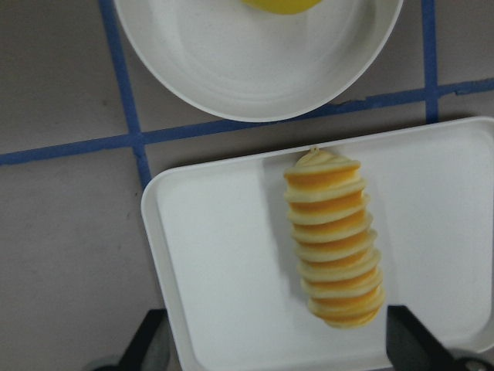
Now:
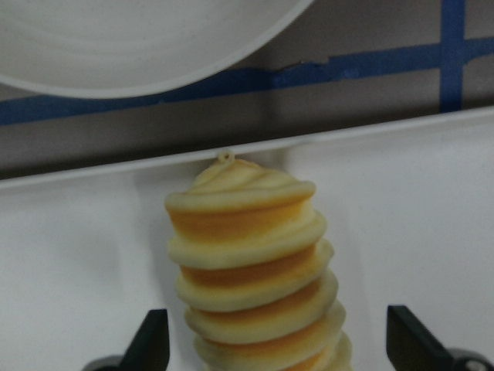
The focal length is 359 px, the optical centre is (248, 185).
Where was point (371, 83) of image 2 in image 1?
[388, 110]
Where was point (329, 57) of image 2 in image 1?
[366, 97]
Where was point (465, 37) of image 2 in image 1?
[438, 84]
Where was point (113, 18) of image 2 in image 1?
[260, 83]
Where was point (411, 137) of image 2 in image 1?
[411, 137]
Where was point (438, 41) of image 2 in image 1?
[423, 87]
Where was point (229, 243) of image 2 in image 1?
[321, 188]
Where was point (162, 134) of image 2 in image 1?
[277, 139]
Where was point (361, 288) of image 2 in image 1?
[386, 224]
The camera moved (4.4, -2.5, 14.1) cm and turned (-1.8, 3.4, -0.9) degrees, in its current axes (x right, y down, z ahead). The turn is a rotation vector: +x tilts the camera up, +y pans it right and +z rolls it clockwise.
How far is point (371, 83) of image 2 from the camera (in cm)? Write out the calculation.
Match in image 1: (388, 110)
Lens distortion: small
Corrected for the turn = (388, 110) rotated by (1.8, -3.4, 0.9) degrees = (366, 102)
Disparity in y = 102 - 83 = 19 px
Pixels from centre = 102 - 185 = -83 px
Depth = (focal length * move down - pixels from centre * move ahead) / disparity = (359 * (-2.5) - (-83) * 14.1) / 19 = (-897.5 - (-1170.3)) / 19 = 272.8 / 19 = 14.4 cm
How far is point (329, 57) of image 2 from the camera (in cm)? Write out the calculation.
Match in image 1: (366, 97)
Lens distortion: small
Corrected for the turn = (366, 97) rotated by (1.8, -3.4, 0.9) degrees = (345, 88)
Disparity in y = 88 - 57 = 31 px
Pixels from centre = 88 - 185 = -97 px
Depth = (focal length * move down - pixels from centre * move ahead) / disparity = (359 * (-2.5) - (-97) * 14.1) / 31 = (-897.5 - (-1367.7)) / 31 = 470.2 / 31 = 15.2 cm
